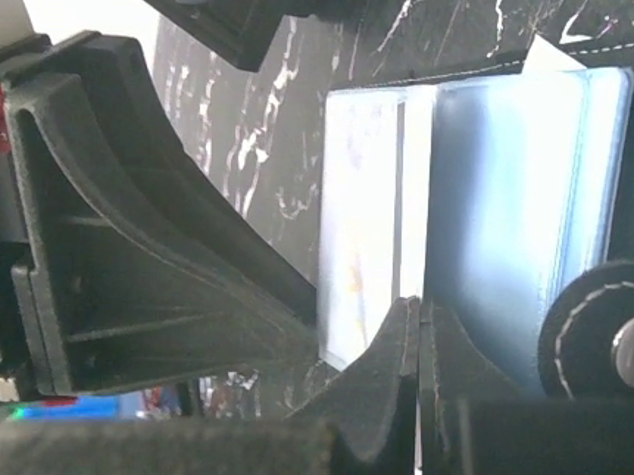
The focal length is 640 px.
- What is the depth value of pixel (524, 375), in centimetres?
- approx. 13.0 cm
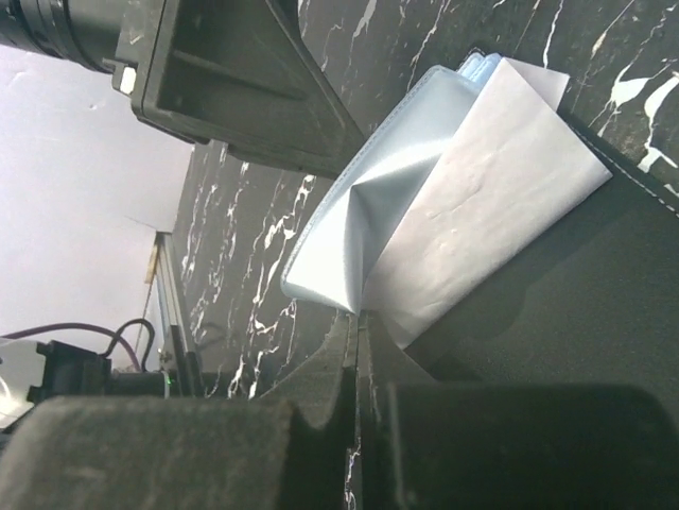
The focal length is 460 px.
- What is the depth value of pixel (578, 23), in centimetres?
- approx. 13.9 cm
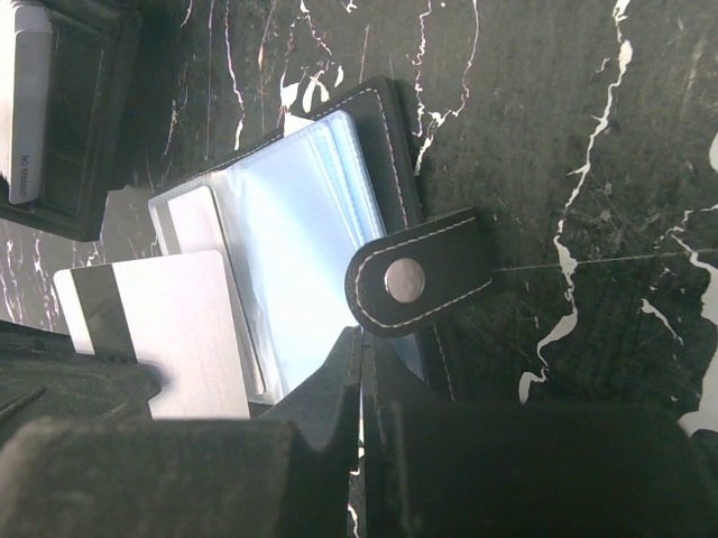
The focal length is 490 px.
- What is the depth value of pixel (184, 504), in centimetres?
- approx. 3.0 cm
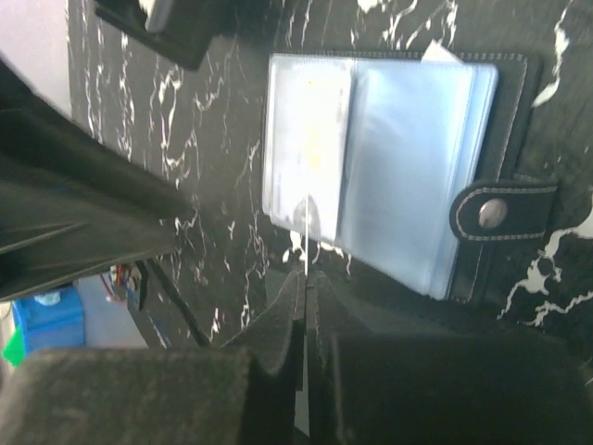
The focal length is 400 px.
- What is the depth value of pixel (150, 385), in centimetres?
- approx. 3.2 cm
